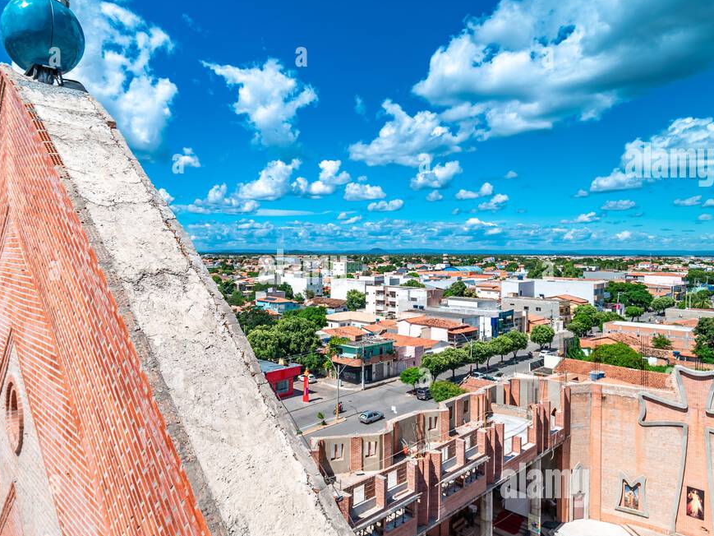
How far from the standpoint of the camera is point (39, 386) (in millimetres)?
4592

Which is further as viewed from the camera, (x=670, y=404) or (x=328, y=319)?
(x=328, y=319)

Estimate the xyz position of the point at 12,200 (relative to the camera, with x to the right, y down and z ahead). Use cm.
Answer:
(-404, -79, 546)

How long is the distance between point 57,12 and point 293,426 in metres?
6.51

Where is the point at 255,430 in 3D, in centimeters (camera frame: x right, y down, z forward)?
(-74, 118, 343)

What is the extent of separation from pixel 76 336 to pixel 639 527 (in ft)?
78.4

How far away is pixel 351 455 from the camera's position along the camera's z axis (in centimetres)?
1479

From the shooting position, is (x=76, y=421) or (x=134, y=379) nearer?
(x=134, y=379)

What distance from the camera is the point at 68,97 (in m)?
5.73

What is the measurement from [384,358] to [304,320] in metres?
9.30

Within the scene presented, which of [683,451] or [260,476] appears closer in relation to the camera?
[260,476]

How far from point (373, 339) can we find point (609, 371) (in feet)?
87.4

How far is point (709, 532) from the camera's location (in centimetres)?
1934

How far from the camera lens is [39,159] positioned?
15.3 ft

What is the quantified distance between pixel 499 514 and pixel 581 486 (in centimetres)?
374

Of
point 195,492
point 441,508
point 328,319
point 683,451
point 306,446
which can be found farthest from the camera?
point 328,319

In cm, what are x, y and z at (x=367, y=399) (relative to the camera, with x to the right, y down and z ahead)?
(78, 1134, 4194)

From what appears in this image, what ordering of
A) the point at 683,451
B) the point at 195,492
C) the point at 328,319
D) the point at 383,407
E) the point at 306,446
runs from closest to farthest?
the point at 195,492
the point at 306,446
the point at 683,451
the point at 383,407
the point at 328,319

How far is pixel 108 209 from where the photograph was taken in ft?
14.1

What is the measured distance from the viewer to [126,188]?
4671 mm

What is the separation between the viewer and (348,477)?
14.2 m

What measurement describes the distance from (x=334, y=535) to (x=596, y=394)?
21.7 m

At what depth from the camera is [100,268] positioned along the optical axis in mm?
3665
